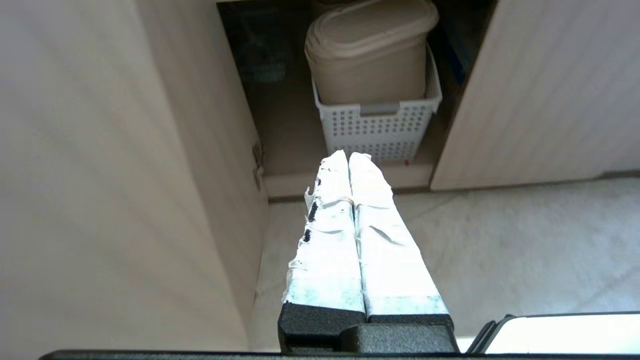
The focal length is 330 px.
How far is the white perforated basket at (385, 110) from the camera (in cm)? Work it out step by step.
Real size ≈ 24.9 cm
Endpoints: (322, 126), (441, 97)
Size in the image = √((441 - 322)² + (126 - 97)²) = 122 px
Depth = focal length × real size / size in the image = 330 × 24.9 / 122 = 67.4 cm
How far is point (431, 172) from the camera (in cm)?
76.4
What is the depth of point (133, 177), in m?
0.312
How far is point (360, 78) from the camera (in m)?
0.625
